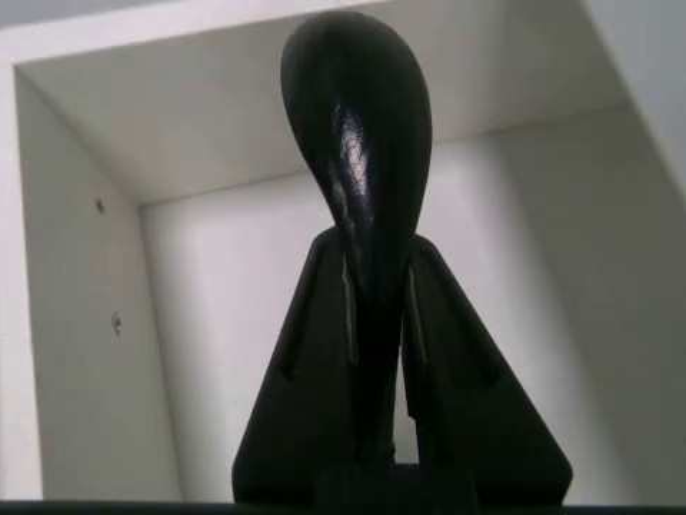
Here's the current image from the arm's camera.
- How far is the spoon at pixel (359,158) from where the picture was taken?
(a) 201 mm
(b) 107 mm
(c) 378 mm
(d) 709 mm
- (b)
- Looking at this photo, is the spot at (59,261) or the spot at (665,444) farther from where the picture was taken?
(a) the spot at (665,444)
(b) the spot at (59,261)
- (a)
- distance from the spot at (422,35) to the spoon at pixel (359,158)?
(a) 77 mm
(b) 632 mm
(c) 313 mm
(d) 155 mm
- (d)
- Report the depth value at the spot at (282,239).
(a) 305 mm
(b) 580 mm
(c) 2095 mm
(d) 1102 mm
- (a)
